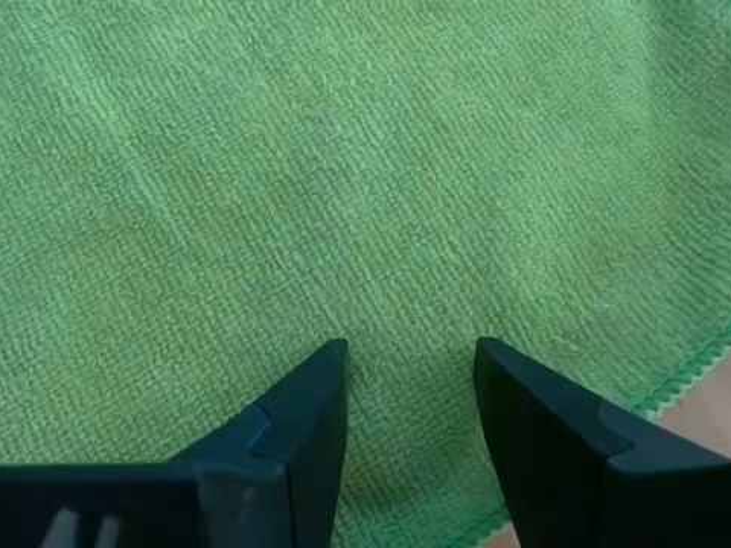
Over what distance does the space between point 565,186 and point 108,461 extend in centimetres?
12.2

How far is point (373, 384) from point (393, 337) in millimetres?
11

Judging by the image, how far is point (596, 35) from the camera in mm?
128

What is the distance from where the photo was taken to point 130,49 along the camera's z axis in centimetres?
12.8

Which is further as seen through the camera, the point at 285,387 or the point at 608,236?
the point at 608,236

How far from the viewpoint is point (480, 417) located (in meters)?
0.108

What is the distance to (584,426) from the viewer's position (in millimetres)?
66

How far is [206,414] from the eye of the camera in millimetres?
108

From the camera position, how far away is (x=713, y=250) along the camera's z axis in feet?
0.376

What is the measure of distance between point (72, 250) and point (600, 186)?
0.418ft

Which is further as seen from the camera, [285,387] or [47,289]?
[47,289]

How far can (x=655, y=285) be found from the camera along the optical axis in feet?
0.372

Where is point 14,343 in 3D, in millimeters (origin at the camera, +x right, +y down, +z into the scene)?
(-80, 16, 111)

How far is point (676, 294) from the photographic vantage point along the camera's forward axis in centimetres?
11.3

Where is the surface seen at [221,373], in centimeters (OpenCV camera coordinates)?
(-3.2, 2.2, 11.0)

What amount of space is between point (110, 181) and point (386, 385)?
82 mm
